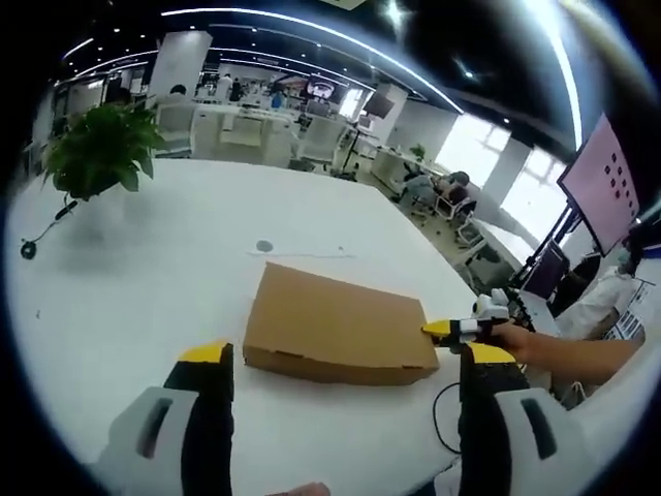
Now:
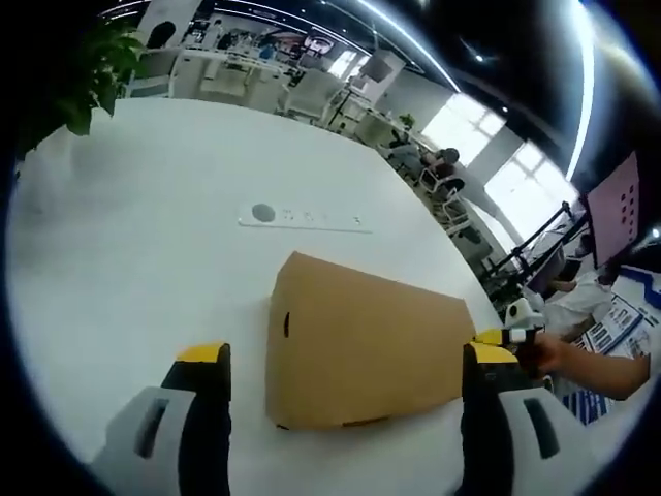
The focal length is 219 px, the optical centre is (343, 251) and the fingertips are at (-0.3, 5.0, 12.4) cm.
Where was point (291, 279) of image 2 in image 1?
[266, 286]
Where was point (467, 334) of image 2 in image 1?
[419, 325]
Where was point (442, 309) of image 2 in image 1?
[396, 306]
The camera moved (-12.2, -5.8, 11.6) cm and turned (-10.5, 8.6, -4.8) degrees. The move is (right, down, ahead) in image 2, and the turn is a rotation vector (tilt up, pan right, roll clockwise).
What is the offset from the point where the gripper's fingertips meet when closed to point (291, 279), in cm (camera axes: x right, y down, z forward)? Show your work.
Match in image 1: (266, 286)
Lens distortion: too large to triangulate
Depth by eye ≈ 18.2 cm
Right of the camera = (x − centre x) × depth / focal length = (291 − 343) × 18.2 / 219 = -4.3 cm
Down from the camera = (y − centre y) × depth / focal length = (279 − 251) × 18.2 / 219 = 2.3 cm
From the fingertips = (right, down, depth) − fingertips = (-4.3, 2.3, 18.2) − (-0.3, 5.0, 12.4) = (-4.0, -2.7, 5.8) cm
Between the fingers? no
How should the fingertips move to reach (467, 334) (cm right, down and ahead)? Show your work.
Match in image 1: (419, 325)
Lens distortion: too large to triangulate
Depth by eye ≈ 26.8 cm
Right of the camera ≈ 18.3 cm
Down from the camera ≈ 12.2 cm
From the fingertips = (right, down, depth) − fingertips = (18.3, 12.2, 26.8) − (-0.3, 5.0, 12.4) = (18.6, 7.2, 14.4) cm
Between the fingers? no
